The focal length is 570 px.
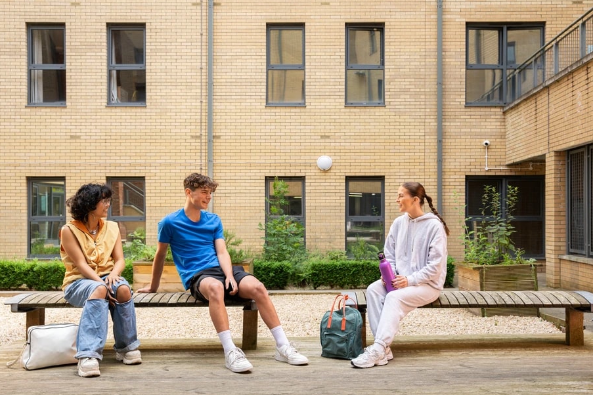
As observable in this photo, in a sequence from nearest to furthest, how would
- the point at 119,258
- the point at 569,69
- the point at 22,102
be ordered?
the point at 119,258 → the point at 569,69 → the point at 22,102

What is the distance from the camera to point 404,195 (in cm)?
515

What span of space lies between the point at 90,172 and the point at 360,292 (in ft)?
29.1

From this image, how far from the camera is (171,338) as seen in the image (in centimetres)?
613

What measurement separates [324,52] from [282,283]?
538 centimetres

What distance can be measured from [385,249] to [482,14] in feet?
31.1

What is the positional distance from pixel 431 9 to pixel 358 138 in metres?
3.40

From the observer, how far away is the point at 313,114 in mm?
12896

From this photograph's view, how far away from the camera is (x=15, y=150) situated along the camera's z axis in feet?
42.3

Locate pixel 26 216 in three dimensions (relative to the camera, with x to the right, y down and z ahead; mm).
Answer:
(-6089, 421, 12925)

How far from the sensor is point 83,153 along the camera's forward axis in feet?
42.3

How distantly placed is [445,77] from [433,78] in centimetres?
30

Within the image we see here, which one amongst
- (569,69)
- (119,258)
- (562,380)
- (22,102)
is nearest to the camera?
(562,380)

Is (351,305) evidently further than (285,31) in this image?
No

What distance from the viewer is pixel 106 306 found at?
484cm

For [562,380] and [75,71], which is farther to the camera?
[75,71]

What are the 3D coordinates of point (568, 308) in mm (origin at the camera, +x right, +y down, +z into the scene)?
(2714, 1111, 5661)

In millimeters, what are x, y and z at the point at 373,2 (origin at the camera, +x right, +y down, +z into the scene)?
(1755, -4445, 12919)

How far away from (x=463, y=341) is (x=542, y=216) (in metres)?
8.29

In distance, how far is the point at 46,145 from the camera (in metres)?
12.9

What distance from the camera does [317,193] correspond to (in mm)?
12854

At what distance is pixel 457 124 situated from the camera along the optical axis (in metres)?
12.9
